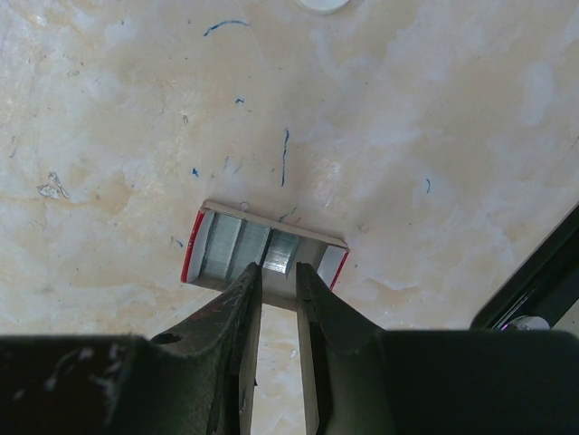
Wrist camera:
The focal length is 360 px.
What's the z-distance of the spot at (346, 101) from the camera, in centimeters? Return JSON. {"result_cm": 15}
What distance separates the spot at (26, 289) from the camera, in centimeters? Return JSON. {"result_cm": 17}
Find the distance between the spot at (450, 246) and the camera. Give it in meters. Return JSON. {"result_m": 0.17}
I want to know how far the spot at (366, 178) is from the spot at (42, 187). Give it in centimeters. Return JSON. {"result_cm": 14}
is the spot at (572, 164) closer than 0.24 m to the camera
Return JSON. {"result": true}
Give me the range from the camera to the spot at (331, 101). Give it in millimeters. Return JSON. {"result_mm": 145}
